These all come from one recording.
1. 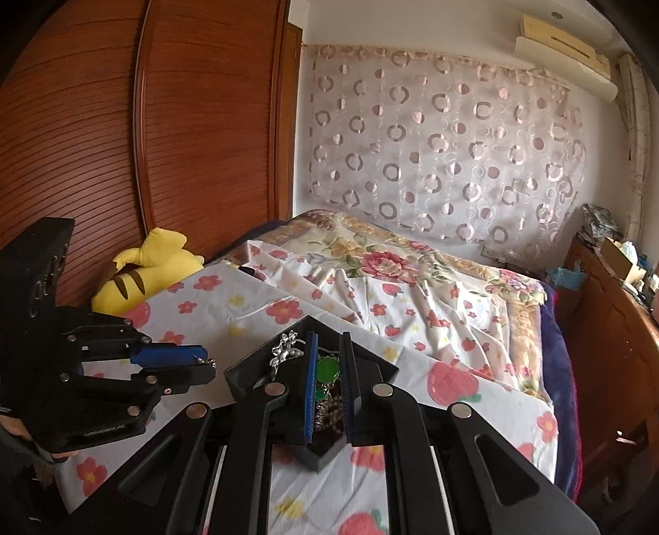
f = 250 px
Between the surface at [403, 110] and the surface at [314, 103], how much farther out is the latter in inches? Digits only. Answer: 10.3
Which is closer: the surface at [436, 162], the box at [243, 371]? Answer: box at [243, 371]
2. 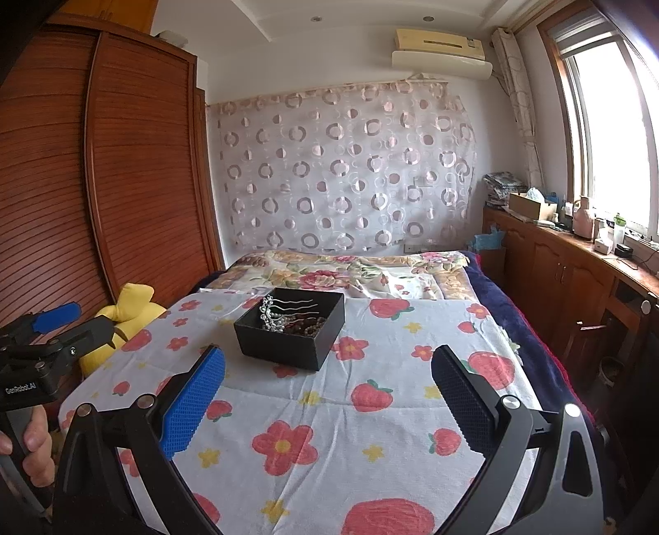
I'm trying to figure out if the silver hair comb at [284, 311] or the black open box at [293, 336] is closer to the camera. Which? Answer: black open box
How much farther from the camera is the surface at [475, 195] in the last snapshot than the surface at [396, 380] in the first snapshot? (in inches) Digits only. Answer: 61.6
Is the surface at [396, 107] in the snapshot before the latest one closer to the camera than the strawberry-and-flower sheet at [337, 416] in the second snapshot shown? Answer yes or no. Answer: No.
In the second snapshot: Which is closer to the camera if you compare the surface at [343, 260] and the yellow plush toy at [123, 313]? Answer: yellow plush toy at [123, 313]
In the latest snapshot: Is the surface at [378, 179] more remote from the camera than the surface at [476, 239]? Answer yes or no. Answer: Yes.
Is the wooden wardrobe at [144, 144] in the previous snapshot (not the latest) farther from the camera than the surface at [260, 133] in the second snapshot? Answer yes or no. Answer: No.
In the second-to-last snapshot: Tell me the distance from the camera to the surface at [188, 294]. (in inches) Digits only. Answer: 15.9
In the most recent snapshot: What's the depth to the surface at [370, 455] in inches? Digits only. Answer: 7.9
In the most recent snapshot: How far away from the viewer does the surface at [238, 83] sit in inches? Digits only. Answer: 68.3
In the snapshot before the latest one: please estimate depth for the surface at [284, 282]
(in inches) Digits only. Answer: 31.7
